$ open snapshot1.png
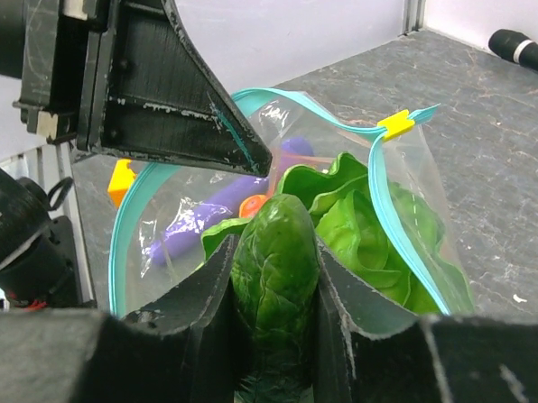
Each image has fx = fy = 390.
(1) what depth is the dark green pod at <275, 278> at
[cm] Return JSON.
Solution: {"answer_cm": 8.9}
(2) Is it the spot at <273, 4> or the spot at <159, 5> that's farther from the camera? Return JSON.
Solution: {"answer": "spot at <273, 4>"}
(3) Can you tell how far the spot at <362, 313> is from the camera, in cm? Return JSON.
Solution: {"answer_cm": 7.5}
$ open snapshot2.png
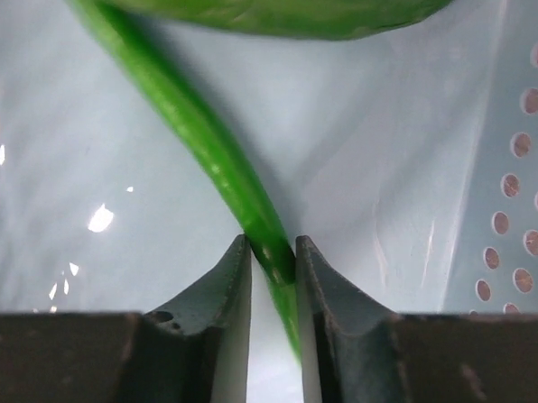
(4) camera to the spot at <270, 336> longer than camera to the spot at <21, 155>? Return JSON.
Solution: {"answer": true}
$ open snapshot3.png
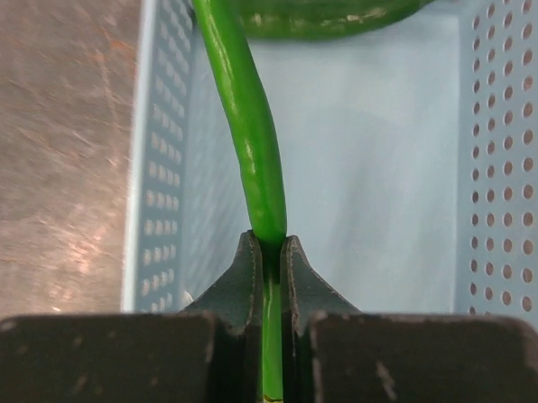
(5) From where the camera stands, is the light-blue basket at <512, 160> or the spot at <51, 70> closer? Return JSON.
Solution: {"answer": "light-blue basket at <512, 160>"}
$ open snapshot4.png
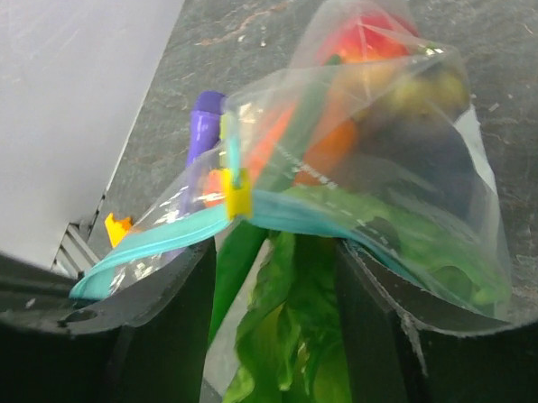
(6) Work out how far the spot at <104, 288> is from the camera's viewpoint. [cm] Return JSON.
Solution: {"answer_cm": 14.6}
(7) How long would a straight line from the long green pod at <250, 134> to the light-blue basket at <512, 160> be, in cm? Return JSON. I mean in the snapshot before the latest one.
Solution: {"answer_cm": 17.2}
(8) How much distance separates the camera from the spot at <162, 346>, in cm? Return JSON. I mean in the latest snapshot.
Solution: {"answer_cm": 8.0}
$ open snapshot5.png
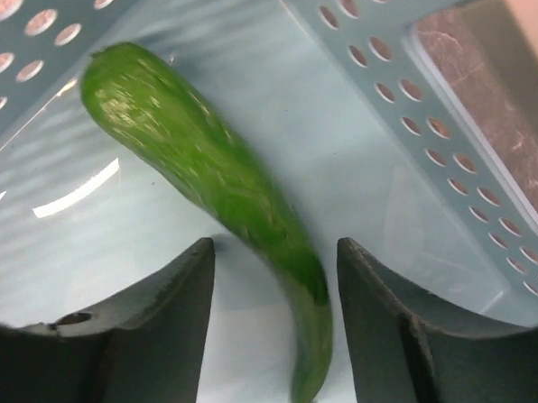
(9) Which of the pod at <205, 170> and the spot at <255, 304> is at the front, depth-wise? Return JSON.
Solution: {"answer": "pod at <205, 170>"}
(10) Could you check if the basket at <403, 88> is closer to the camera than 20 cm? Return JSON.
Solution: {"answer": true}
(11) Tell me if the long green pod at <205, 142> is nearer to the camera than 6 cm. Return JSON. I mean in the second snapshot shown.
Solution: {"answer": false}
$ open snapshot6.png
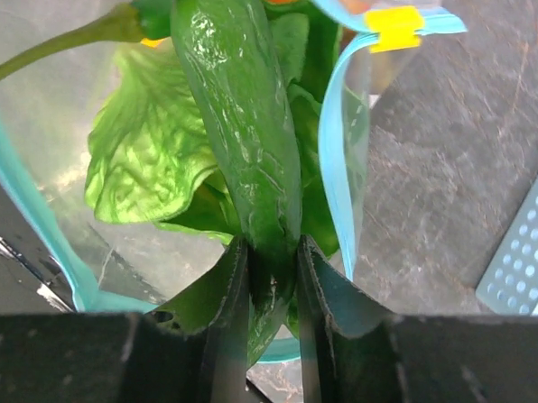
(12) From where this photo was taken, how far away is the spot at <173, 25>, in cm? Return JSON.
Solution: {"answer_cm": 10.5}
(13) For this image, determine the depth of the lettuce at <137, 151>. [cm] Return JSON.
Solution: {"answer_cm": 14.8}
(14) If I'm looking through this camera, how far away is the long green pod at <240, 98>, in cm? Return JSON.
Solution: {"answer_cm": 10.7}
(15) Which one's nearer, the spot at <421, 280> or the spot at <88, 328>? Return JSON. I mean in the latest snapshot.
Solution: {"answer": "spot at <88, 328>"}
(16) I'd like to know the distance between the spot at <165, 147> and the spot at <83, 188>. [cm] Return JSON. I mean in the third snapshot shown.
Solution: {"answer_cm": 8.5}
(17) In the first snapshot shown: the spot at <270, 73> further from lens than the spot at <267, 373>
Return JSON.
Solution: {"answer": true}
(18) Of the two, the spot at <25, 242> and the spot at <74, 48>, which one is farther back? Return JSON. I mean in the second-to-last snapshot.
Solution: {"answer": "spot at <25, 242>"}
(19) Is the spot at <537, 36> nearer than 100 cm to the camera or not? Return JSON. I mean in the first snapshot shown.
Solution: {"answer": true}
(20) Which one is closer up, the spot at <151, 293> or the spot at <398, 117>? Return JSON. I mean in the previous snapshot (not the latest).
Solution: {"answer": "spot at <151, 293>"}
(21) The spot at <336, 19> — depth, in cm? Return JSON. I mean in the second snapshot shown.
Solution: {"answer_cm": 12.2}
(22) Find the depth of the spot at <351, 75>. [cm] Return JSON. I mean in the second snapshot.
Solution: {"answer_cm": 13.4}
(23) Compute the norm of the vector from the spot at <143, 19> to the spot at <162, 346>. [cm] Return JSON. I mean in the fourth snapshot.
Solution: {"answer_cm": 71.7}
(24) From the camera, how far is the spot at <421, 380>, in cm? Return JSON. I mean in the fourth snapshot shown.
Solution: {"answer_cm": 6.0}
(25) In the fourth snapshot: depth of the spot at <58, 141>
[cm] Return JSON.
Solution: {"answer_cm": 65.4}
